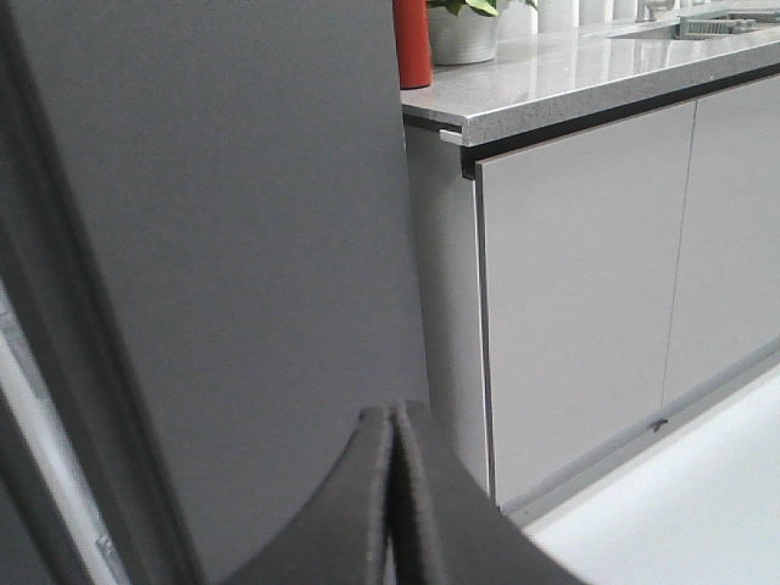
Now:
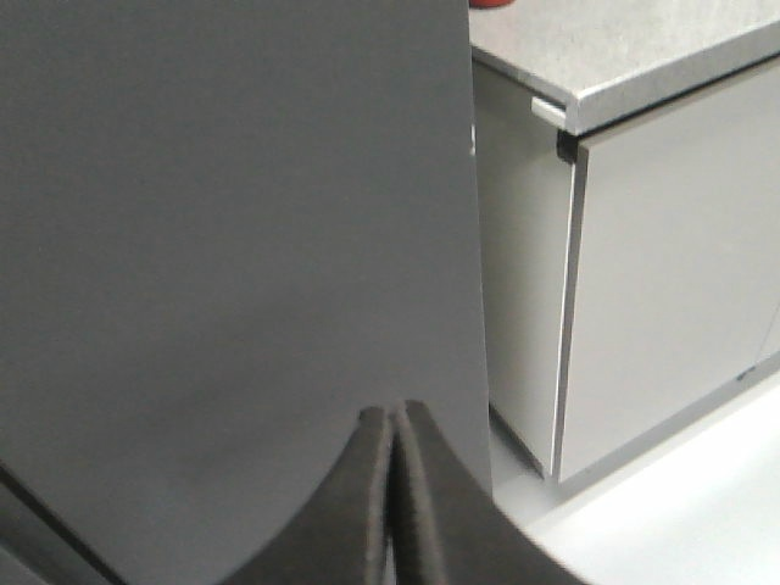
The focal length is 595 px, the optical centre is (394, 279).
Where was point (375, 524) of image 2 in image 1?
on the gripper
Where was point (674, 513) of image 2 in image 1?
out of view
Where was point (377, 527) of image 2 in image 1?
on the gripper
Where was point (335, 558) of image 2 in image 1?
on the gripper
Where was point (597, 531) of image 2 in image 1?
out of view
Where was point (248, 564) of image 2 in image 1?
on the gripper
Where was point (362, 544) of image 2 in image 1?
on the gripper
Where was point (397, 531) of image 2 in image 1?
on the gripper
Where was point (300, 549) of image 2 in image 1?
on the gripper
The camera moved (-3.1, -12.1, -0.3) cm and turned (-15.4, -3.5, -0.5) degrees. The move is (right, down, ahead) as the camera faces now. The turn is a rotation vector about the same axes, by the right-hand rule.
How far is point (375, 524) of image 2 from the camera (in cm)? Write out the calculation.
Match in image 1: it moves with the camera, so can't triangulate
Depth ~ 7.5 cm
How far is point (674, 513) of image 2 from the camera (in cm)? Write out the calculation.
Match in image 1: out of view, so can't triangulate
Depth ~ 106.5 cm
